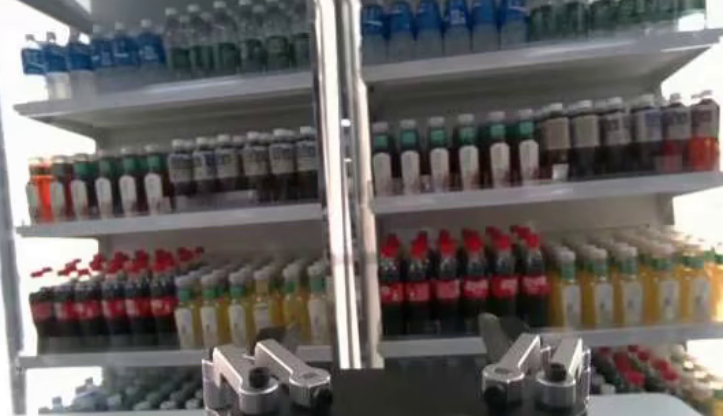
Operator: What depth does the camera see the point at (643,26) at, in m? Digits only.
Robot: 1.113
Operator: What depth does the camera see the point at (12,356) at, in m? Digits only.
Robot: 1.969
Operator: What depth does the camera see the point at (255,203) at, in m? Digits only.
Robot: 1.222
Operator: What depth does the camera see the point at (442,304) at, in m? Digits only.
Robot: 1.105
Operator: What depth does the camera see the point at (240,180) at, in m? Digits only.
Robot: 1.233
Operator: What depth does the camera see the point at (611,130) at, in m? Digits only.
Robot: 1.075
